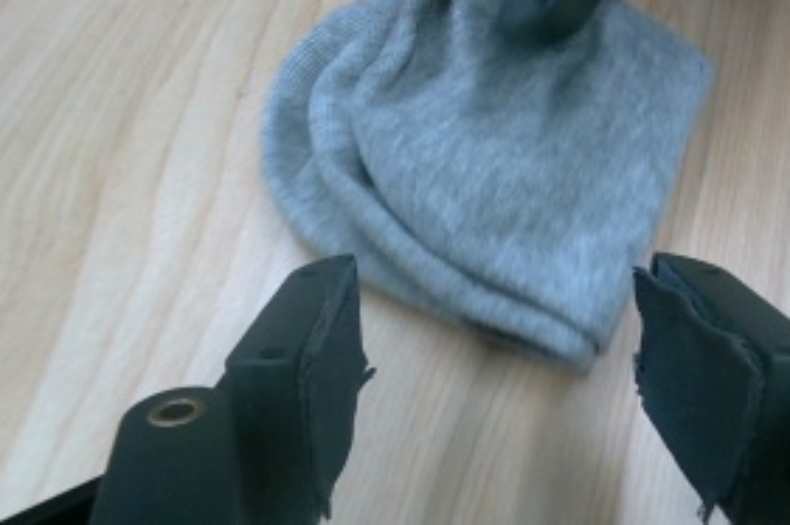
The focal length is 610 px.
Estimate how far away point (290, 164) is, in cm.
15.4
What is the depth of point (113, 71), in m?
0.18
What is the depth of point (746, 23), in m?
0.17
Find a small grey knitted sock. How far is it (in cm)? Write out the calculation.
Pixel: (473, 155)
Edge pixels: (288, 61), (658, 209)
Size in pixels = sqrt((658 - 288)**2 + (209 - 61)**2) = 399 px
Actual size ~ 10.1 cm
Distance = focal length * actual size / size in pixels = 610 * 10.1 / 399 = 15.4 cm
